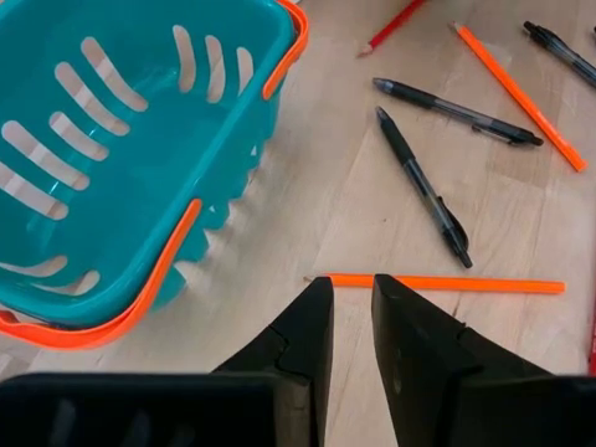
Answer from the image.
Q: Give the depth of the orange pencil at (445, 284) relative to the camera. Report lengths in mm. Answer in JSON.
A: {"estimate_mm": 265}
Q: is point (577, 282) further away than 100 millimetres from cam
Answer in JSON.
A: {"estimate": true}
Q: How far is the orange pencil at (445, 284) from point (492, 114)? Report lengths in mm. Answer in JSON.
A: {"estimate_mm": 152}
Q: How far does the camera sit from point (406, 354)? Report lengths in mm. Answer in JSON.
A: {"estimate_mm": 75}
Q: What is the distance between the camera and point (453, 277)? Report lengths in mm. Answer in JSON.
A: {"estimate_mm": 268}
